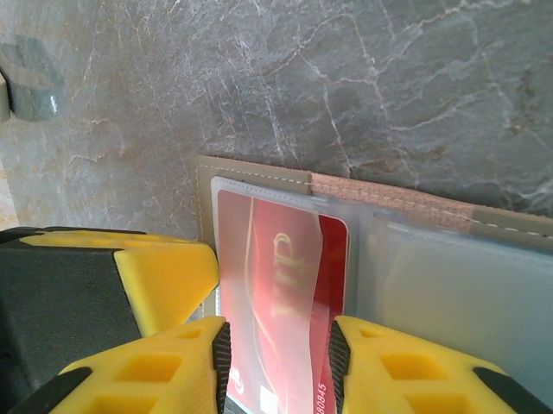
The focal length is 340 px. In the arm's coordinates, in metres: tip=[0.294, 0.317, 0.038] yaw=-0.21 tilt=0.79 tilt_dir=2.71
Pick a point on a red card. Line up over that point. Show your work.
Red card: at (282, 254)
Going straight down, the gripper lands at: (306, 314)
Offset right in the picture ≈ -0.010 m
Offset up in the picture ≈ 0.015 m
Picture right, in the arm's axes = (cos(yaw), sin(yaw)) = (cos(-0.21), sin(-0.21)) = (0.978, -0.208)
Picture up, in the arm's axes = (-sin(yaw), cos(yaw)) = (0.208, 0.978)
Move = offset right × picture right + offset up × picture up = -0.010 × (0.978, -0.208) + 0.015 × (0.208, 0.978) = (-0.007, 0.017) m
Target = tip + move = (0.294, 0.317) + (-0.007, 0.017) = (0.287, 0.334) m
Distance to move = √((-0.007)² + 0.017²) = 0.018 m
Lined up before the move (within 0.02 m)? 0.018 < 0.02, so yes
